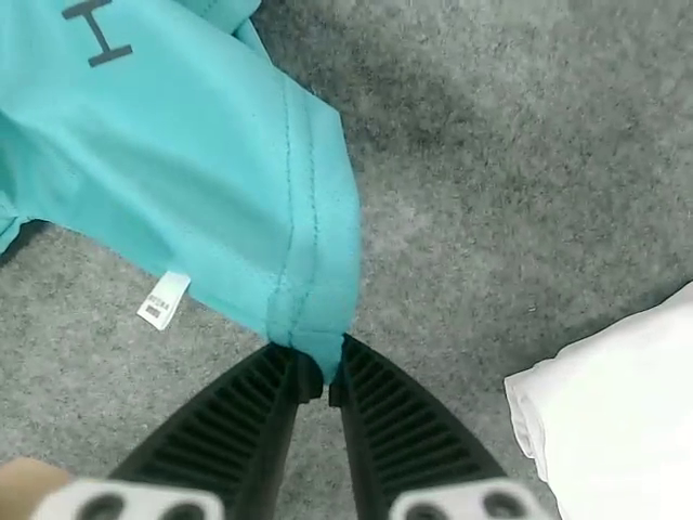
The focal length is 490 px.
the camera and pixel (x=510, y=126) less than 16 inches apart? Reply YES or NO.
YES
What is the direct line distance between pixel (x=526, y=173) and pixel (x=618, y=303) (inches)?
3.6 inches
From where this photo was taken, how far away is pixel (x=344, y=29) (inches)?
8.9 inches
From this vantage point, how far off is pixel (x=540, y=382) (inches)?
9.7 inches
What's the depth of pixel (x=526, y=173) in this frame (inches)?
9.9 inches
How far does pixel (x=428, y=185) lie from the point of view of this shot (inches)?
9.7 inches
